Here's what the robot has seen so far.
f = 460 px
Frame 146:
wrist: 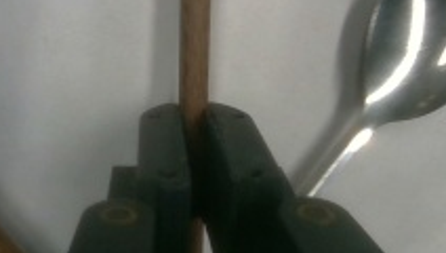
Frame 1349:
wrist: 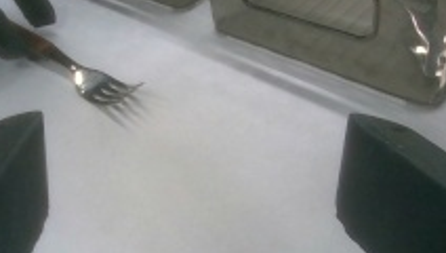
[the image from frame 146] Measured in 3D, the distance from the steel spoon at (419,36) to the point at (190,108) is 6.7 cm.
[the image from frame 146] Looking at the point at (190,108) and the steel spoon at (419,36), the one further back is the steel spoon at (419,36).
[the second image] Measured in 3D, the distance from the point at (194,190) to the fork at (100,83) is 11.3 cm.
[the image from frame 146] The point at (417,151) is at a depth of 13.9 cm.
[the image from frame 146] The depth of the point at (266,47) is 11.9 cm.
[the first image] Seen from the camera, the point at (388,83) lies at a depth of 13.1 cm.
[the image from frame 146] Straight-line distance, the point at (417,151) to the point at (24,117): 10.8 cm.
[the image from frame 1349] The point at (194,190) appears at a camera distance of 22.9 cm.
